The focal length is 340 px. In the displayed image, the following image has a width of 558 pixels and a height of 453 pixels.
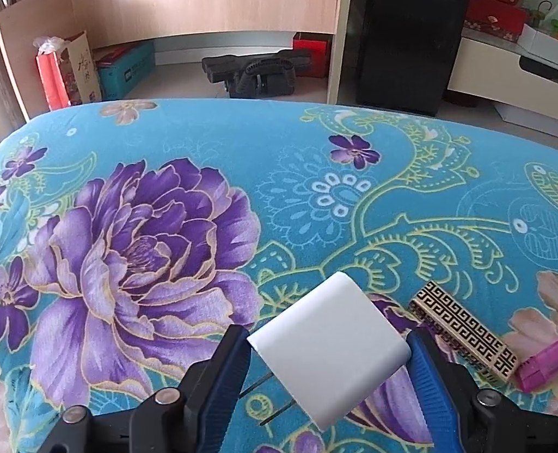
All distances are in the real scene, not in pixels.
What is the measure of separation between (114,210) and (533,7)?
1.744m

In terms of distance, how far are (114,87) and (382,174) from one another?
1.404m

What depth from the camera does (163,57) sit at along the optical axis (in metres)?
1.489

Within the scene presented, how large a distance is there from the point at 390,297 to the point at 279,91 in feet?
3.693

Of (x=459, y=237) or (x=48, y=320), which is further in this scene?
(x=459, y=237)

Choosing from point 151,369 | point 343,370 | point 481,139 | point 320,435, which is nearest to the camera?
point 343,370

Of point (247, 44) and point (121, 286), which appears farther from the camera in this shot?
point (247, 44)

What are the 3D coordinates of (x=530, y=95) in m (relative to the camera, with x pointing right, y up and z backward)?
(0.988, 0.557, -0.991)

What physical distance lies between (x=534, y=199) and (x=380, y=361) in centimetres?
26.1

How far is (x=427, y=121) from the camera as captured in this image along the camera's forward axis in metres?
0.320

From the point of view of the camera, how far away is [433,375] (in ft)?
0.270

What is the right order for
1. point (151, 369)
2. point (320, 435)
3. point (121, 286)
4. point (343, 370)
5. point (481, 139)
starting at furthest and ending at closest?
point (481, 139) > point (121, 286) > point (151, 369) > point (320, 435) > point (343, 370)

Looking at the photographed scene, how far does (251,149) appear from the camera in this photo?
0.288 m

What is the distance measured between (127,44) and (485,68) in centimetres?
153.9

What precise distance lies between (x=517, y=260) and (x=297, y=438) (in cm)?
20.4

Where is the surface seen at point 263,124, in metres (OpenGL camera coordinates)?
(-0.016, 0.098, -0.312)

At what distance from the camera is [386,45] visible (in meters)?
1.000

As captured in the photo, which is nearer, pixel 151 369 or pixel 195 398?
pixel 195 398

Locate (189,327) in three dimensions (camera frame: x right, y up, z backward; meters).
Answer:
(-0.054, -0.059, -0.188)

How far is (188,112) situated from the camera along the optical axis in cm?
33.8

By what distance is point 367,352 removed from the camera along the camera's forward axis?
0.332 ft

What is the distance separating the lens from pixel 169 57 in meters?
1.486

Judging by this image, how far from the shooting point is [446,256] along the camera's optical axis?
214 mm
